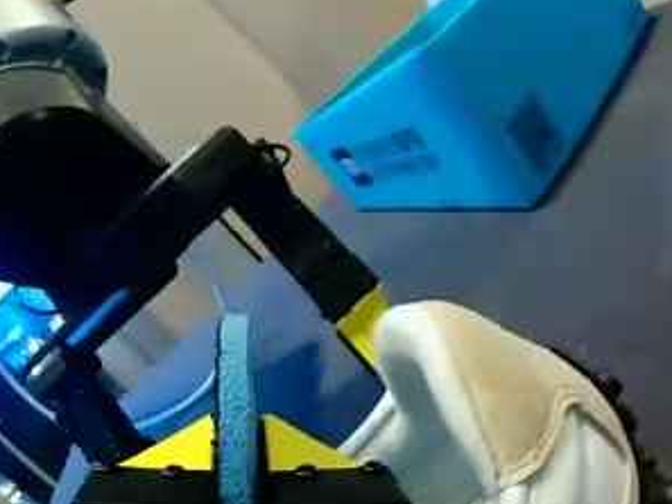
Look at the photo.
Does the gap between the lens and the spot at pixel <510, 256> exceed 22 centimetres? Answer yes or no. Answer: Yes.
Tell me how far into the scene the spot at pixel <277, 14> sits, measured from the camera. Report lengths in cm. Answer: 191.2 centimetres.
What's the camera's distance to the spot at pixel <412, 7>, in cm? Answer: 205.8 centimetres.
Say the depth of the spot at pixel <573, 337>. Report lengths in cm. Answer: 21.6 centimetres.
